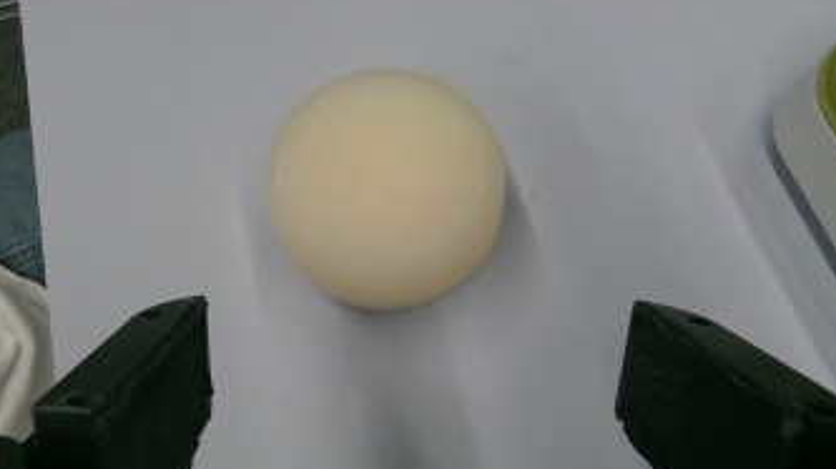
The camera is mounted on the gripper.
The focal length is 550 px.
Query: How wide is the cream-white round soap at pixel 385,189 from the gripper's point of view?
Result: Approx. 6.3 cm
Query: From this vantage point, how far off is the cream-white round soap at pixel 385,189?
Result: Approx. 13.8 cm
